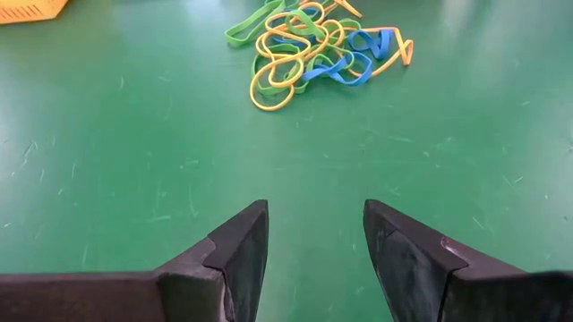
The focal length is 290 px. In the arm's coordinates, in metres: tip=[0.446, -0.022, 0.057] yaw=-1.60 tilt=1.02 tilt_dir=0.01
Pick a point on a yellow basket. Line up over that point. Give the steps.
Yellow basket: at (21, 14)
Where the gripper would land: (316, 266)
Offset right in the image ≈ -0.315 m
Offset up in the image ≈ 0.279 m
Image right, in the arm's axes = (cos(yaw), sin(yaw)) = (cos(-1.60), sin(-1.60)) = (-0.029, -1.000)
Image up, in the arm's axes = (-sin(yaw), cos(yaw)) = (1.000, -0.029)
Move = offset right × image right + offset up × image up = -0.315 × (-0.029, -1.000) + 0.279 × (1.000, -0.029) = (0.288, 0.307) m
Target = tip + move = (0.446, -0.022) + (0.288, 0.307) = (0.734, 0.285) m
Distance to move = √(0.288² + 0.307²) = 0.421 m
Lined up before the move (within 0.02 m)? 0.421 ≥ 0.02, so no
